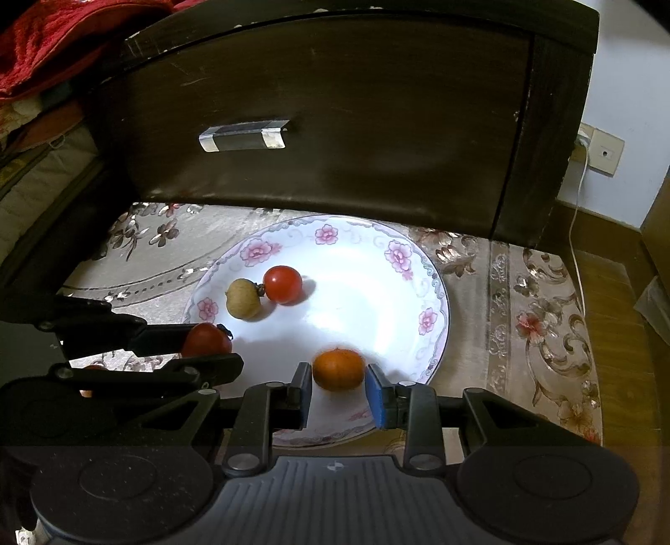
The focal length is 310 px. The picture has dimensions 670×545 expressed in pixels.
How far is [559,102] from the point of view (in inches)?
5.53

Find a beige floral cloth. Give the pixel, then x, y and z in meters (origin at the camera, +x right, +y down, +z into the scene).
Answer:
(535, 293), at (0.162, -0.001, 0.217)

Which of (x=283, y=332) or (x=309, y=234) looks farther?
(x=309, y=234)

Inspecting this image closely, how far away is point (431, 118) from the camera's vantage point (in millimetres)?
193

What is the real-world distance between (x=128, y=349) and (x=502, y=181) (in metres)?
0.281

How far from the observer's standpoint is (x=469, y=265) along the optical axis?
24.1 cm

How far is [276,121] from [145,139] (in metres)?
0.186

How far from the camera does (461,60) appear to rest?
0.150 meters

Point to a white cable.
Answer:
[581,182]

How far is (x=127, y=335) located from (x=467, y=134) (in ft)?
0.844

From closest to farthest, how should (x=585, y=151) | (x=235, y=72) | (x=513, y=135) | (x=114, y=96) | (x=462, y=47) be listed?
(x=462, y=47) → (x=513, y=135) → (x=235, y=72) → (x=114, y=96) → (x=585, y=151)

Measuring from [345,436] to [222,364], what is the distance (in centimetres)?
7.6

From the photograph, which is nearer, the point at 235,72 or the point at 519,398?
the point at 519,398

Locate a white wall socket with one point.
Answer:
(601, 151)

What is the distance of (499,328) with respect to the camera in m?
0.204

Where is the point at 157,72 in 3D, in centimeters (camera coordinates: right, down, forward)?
(-17.5, -21.7, 20.5)

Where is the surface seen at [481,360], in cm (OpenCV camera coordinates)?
(9.8, 4.4, 19.2)

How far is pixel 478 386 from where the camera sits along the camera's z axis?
181 millimetres

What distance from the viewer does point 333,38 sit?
162mm

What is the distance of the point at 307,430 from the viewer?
6.24 inches

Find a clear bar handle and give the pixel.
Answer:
(245,136)
